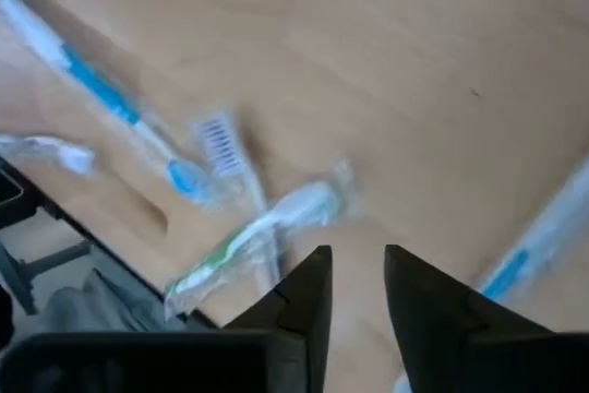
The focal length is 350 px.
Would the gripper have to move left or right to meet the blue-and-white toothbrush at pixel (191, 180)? left
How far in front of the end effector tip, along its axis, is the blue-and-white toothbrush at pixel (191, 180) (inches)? 3.1 inches
